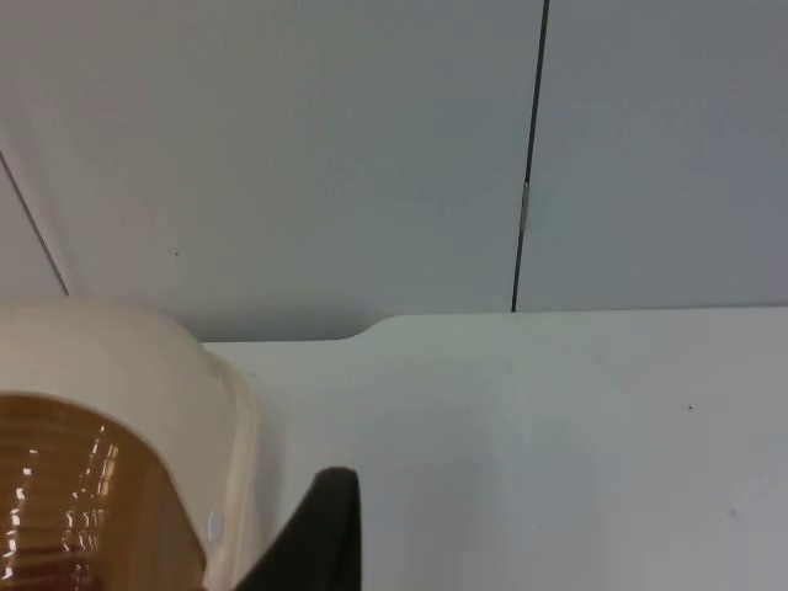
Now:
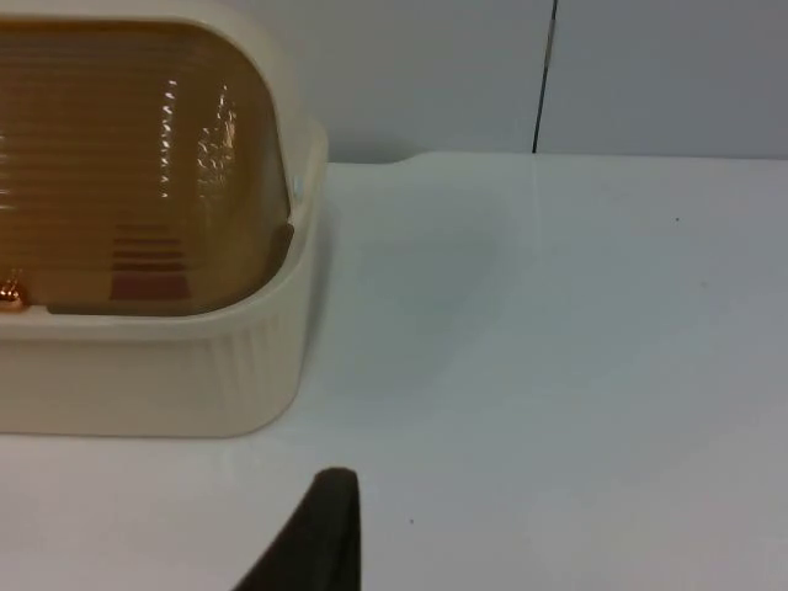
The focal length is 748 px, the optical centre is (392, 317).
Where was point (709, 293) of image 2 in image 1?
[739, 525]
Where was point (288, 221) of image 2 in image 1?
[203, 582]
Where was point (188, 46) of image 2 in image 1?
[36, 416]
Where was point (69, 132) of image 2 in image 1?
out of view
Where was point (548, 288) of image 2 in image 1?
[545, 529]
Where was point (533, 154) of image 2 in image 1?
[512, 313]
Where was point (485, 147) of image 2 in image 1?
[455, 308]
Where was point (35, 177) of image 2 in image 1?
out of view
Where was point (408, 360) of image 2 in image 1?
out of view
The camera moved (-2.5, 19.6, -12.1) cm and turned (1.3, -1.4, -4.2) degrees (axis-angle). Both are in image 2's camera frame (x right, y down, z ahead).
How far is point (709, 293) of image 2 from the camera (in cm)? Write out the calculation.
Same point in image 1: (739, 525)
Lens distortion: small
With the camera's turn undone = (739, 525) rotated by (-1.3, 1.4, 4.2) degrees = (747, 572)
Shift in y = 572 - 293 = 279 px
Pixels from centre = 572 - 317 = 255 px
Depth = (focal length * move down - pixels from centre * move ahead) / shift = (748 * 19.6 - 255 * (-12.1)) / 279 = (14660.8 - (-3085.5)) / 279 = 17746.3 / 279 = 63.6 cm
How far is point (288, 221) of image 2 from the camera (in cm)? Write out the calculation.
Same point in image 1: (203, 582)
Lens distortion: small
With the camera's turn undone = (203, 582) rotated by (-1.3, 1.4, 4.2) degrees = (201, 586)
Shift in y = 586 - 221 = 365 px
Pixels from centre = 586 - 317 = 269 px
Depth = (focal length * move down - pixels from centre * move ahead) / shift = (748 * 19.6 - 269 * (-12.1)) / 365 = (14660.8 - (-3254.9)) / 365 = 17915.7 / 365 = 49.1 cm
